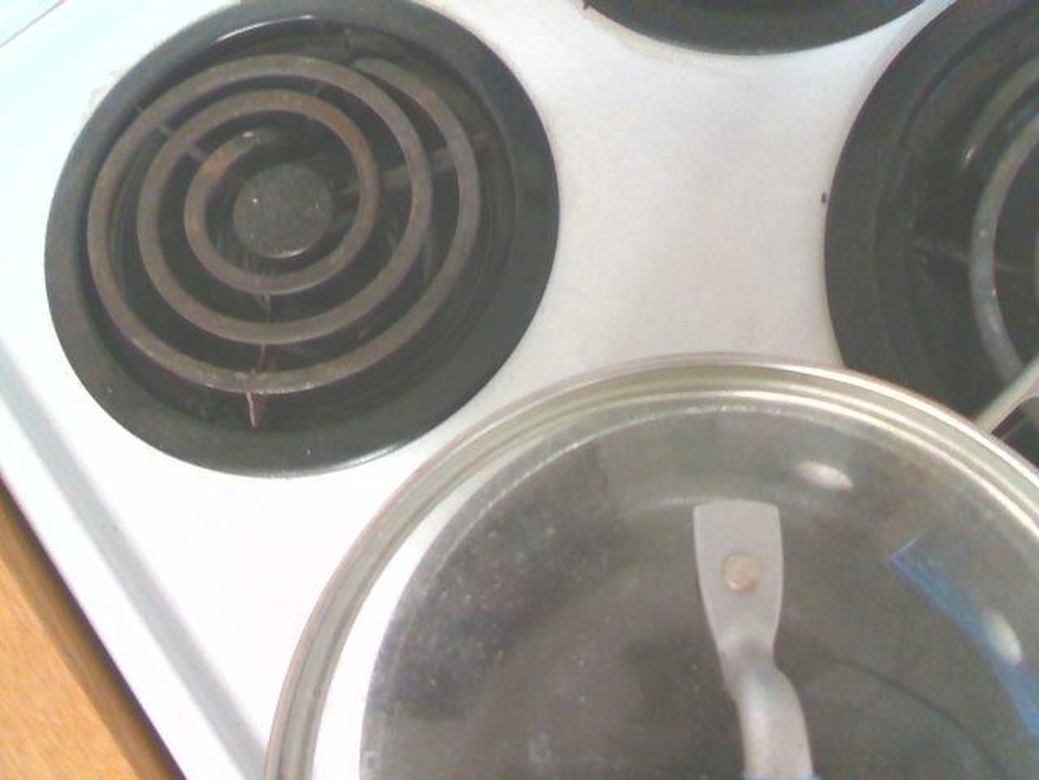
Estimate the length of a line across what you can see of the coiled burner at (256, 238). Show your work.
Actual size: about 17.6 cm
Opposite edges: (49, 245), (554, 229)
Size in the image = sqrt((554 - 49)^2 + (245 - 229)^2) = 505 px
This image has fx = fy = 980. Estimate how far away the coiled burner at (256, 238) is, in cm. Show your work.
Depth = focal length * actual size / size in the image = 980 * 17.6 / 505 = 34.2 cm
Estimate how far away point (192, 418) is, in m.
0.327
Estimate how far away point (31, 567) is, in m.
0.318
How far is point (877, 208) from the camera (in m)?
0.320
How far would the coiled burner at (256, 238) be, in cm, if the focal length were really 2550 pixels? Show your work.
Depth = focal length * actual size / size in the image = 2550 * 17.6 / 505 = 88.9 cm
